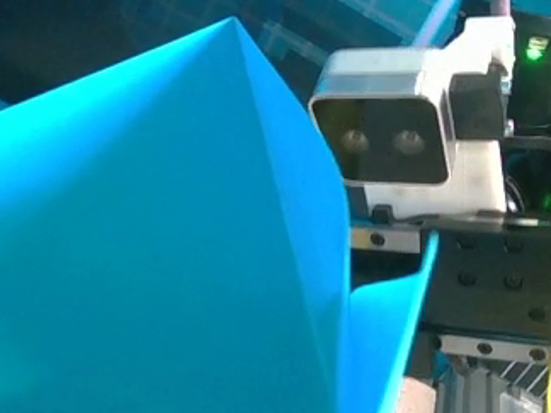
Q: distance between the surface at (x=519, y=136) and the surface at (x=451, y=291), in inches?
3.3 inches
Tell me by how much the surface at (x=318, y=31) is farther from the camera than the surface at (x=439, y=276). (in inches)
18.2 inches
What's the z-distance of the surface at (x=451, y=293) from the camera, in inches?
9.4 inches
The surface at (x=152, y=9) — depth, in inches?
29.2 inches
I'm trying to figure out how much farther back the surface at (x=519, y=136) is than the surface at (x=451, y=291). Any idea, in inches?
1.6 inches
